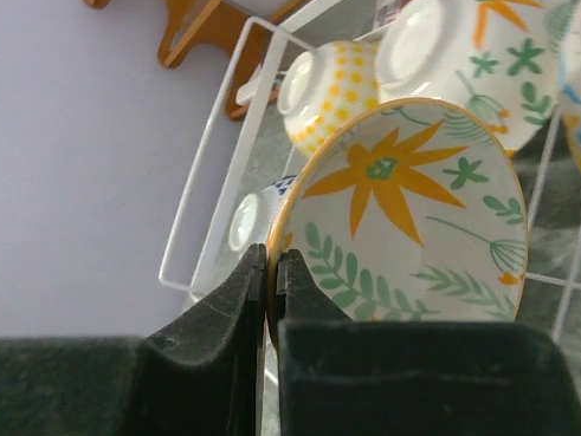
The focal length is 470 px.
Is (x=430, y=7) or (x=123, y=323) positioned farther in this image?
(x=123, y=323)

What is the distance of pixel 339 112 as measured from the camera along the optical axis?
0.34 m

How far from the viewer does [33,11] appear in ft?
2.34

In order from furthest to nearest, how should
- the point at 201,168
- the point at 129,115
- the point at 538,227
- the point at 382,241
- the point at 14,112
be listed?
1. the point at 201,168
2. the point at 129,115
3. the point at 14,112
4. the point at 538,227
5. the point at 382,241

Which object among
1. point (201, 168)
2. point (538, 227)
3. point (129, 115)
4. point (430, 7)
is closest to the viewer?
point (430, 7)

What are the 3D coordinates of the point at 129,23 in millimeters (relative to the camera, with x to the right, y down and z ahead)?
(-272, -330, 772)

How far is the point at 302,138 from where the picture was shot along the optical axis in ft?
1.22

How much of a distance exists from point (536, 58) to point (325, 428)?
236 mm

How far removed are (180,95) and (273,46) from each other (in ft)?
1.40

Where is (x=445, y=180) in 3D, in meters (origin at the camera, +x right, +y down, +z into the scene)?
(0.062, -0.015, 0.186)

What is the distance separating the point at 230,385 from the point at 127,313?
2.657ft

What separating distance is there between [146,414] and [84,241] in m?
0.80

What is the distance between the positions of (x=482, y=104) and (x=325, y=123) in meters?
0.15

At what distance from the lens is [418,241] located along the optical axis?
0.634 ft

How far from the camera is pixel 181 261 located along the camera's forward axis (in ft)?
2.72

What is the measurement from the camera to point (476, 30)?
0.22 m

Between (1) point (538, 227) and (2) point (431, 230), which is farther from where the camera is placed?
(1) point (538, 227)

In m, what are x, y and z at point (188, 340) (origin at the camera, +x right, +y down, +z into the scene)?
(-0.016, 0.020, 0.076)

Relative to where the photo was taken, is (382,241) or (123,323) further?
(123,323)

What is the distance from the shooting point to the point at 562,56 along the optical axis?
17.5 centimetres

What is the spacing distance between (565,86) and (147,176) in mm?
722

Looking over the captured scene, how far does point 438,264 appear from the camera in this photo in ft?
0.64

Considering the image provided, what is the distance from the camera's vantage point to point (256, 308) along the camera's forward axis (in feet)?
0.31
